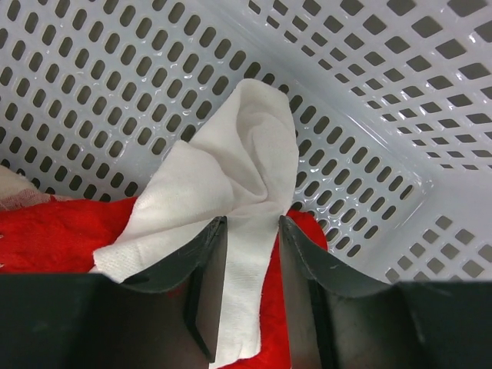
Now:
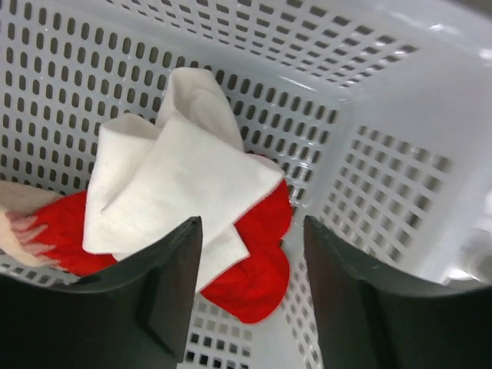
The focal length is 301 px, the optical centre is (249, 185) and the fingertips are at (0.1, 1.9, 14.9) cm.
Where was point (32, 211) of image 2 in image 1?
out of view
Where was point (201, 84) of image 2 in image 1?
[272, 108]
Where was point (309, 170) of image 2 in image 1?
[357, 243]
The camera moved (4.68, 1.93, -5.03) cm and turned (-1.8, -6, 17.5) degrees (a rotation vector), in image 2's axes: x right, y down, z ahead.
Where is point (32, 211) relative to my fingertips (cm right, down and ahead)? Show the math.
Match in image 1: out of view, so can't triangulate
Estimated depth: about 19.4 cm
Right of the camera: about -14.2 cm
Down from the camera: about 1.7 cm
Offset = (right, down, depth) - fingertips = (-14.2, 1.7, 19.4) - (0.1, 1.9, 14.9) = (-14.3, -0.2, 4.5) cm
Would the fingertips close on that exact spot? no
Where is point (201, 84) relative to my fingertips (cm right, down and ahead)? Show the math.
Match in image 1: (272, 108)
Lens distortion: small
With the camera's turn undone = (272, 108) rotated by (1.8, 6, -17.5) degrees = (278, 89)
Shift in x = 278 - 201 = 77 px
Pixels from centre = 278 - 249 = 29 px
Depth = (focal length * move right - pixels from centre * move ahead) / shift = (301 * 4.68 - 29 * (-5.03)) / 77 = (1408.68 - (-145.87)) / 77 = 1554.55 / 77 = 20.2 cm
Right of the camera = (x - centre x) * depth / focal length = (201 - 249) * 20.2 / 301 = -3.2 cm
Down from the camera = (y - centre y) * depth / focal length = (84 - 185) * 20.2 / 301 = -6.8 cm
Offset = (right, down, depth) - fingertips = (-3.2, -6.8, 20.2) - (0.1, 1.9, 14.9) = (-3.3, -8.7, 5.3) cm
Would the fingertips close on that exact spot? no
